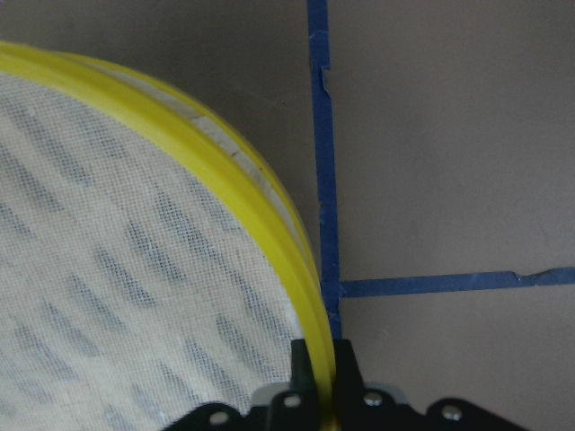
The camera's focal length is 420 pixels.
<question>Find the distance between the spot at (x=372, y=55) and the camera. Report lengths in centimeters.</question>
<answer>21.0 centimeters.</answer>
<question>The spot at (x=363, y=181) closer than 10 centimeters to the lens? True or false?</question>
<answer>False.</answer>
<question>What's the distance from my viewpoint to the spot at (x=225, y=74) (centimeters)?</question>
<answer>21.2 centimeters.</answer>
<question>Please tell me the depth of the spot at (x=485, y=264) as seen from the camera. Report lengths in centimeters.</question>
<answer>23.2 centimeters.</answer>
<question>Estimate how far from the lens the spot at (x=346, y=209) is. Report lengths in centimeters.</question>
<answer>22.6 centimeters.</answer>
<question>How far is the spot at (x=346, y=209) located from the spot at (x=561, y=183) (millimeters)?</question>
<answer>116 millimeters.</answer>
